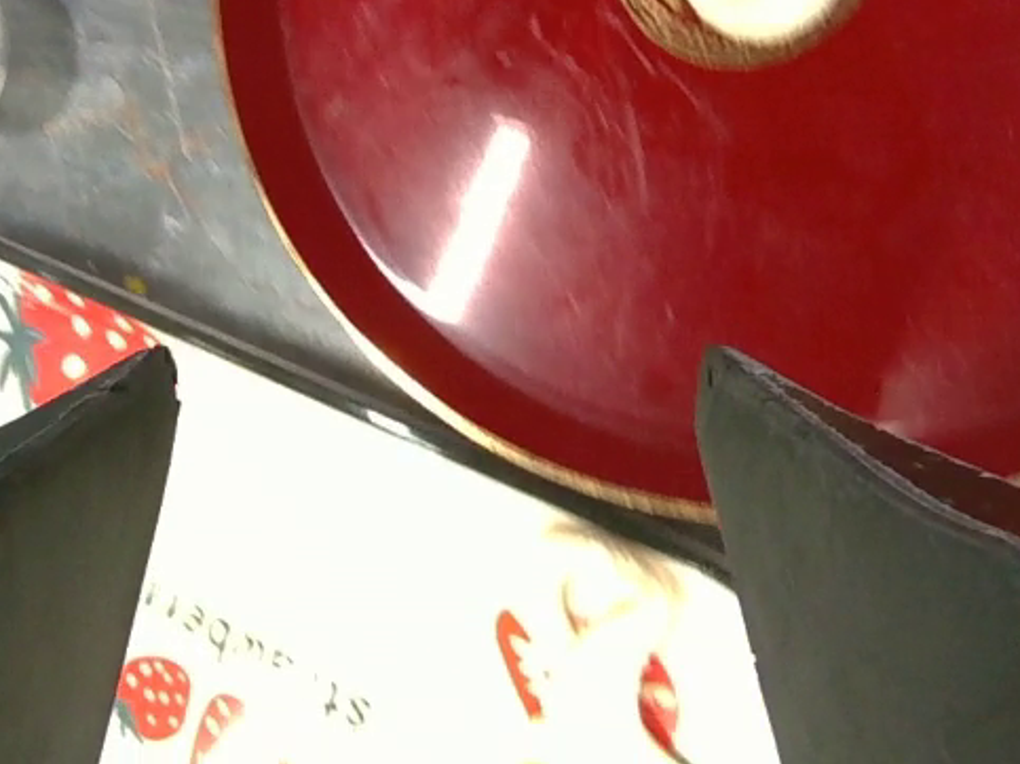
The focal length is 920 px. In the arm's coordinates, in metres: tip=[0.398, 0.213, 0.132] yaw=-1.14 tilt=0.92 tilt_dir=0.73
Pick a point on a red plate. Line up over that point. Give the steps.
Red plate: at (985, 205)
Spot straight below the gripper: (590, 314)
Offset right in the image: about 0.099 m
Offset up in the image: about 0.029 m
Image right, in the arm's axes = (cos(yaw), sin(yaw)) = (cos(-1.14), sin(-1.14)) = (0.418, -0.909)
Image up, in the arm's axes = (-sin(yaw), cos(yaw)) = (0.909, 0.418)
Move = offset right * image right + offset up * image up = 0.099 * (0.418, -0.909) + 0.029 * (0.909, 0.418) = (0.068, -0.078) m
Goal = tip + move = (0.398, 0.213) + (0.068, -0.078) = (0.466, 0.135) m
Length of the move = sqrt(0.068^2 + (-0.078)^2) = 0.103 m
Lined up before the move (within 0.02 m)? 0.103 >= 0.02, so no
